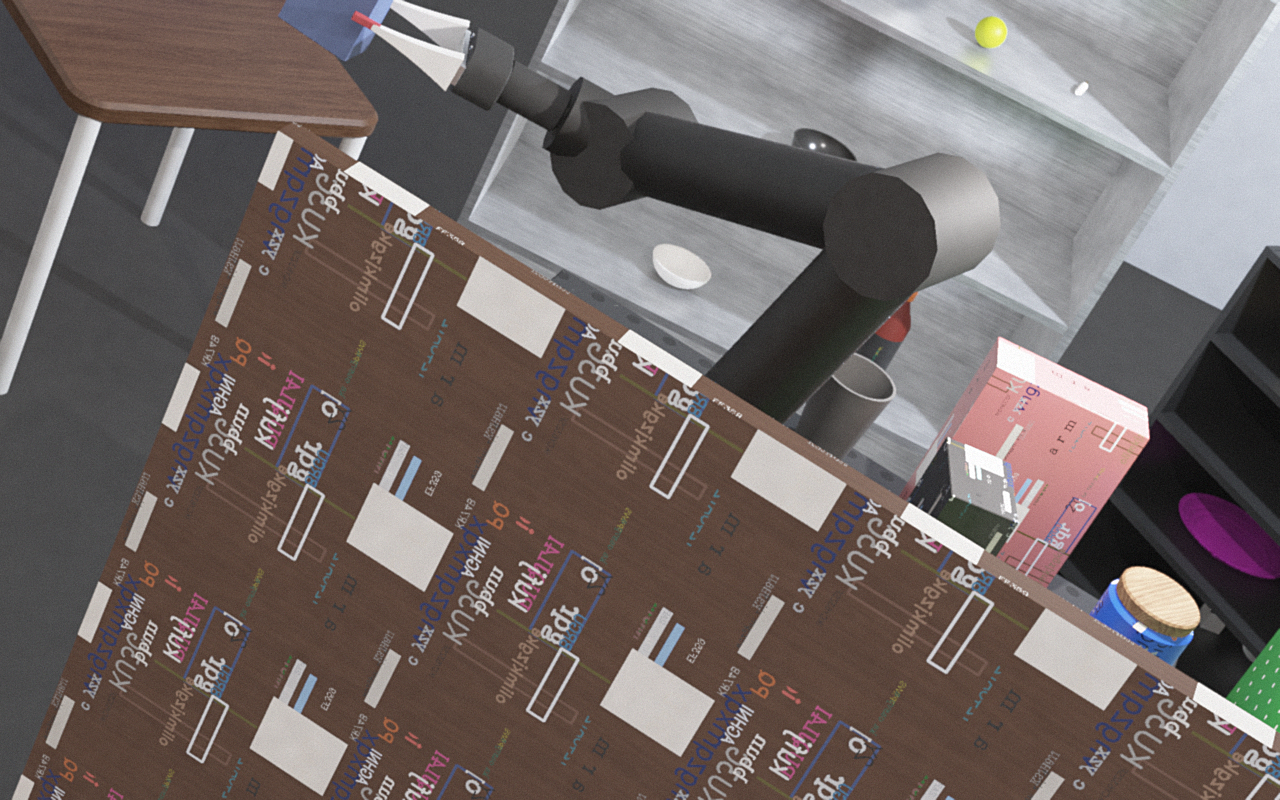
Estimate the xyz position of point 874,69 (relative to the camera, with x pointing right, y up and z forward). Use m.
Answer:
(0.344, 0.484, 3.351)

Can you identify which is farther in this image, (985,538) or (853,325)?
(985,538)

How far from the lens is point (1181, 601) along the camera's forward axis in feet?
6.915

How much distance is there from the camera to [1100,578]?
3469 mm

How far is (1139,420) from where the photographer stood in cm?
217.7

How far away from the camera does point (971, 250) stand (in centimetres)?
182.2

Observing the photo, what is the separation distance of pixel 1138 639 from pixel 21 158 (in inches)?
79.42

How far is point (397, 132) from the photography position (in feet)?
13.098

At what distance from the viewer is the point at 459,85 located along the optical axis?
2.103 metres

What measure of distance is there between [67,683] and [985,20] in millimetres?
1847

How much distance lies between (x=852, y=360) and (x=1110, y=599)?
1.207ft

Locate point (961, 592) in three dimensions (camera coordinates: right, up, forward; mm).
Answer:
(185, -111, 1319)

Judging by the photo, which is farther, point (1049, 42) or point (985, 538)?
point (1049, 42)

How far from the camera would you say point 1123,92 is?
10.453ft

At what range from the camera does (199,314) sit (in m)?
3.304

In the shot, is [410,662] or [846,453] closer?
[410,662]

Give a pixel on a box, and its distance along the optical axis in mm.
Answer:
[1045, 449], 2178 mm

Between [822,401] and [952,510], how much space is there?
28.4 centimetres
